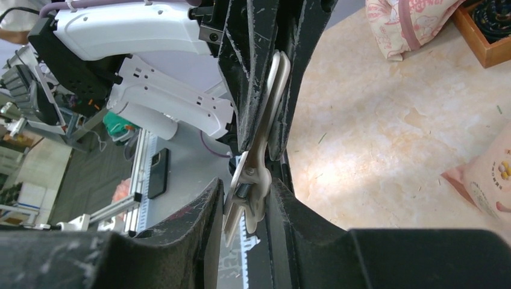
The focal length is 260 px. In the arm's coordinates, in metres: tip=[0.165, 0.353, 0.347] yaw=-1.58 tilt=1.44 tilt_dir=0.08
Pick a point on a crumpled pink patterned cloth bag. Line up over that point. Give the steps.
Crumpled pink patterned cloth bag: at (410, 20)
Going straight down, the gripper lands at: (248, 182)
Offset right in the image ≈ 0.151 m
Offset up in the image ≈ 0.333 m
Image right, in the arm's axes = (cos(yaw), sin(yaw)) = (cos(-1.58), sin(-1.58)) = (-0.009, -1.000)
Image up, in the arm's axes = (-sin(yaw), cos(yaw)) = (1.000, -0.009)
Move = offset right × image right + offset up × image up = 0.151 × (-0.009, -1.000) + 0.333 × (1.000, -0.009) = (0.332, -0.154) m
Goal = tip + move = (0.165, 0.353) + (0.332, -0.154) = (0.497, 0.199) m
Length of the move = √(0.332² + (-0.154)²) = 0.366 m
Lined up to begin with (within 0.02 m)? 0.366 ≥ 0.02, so no
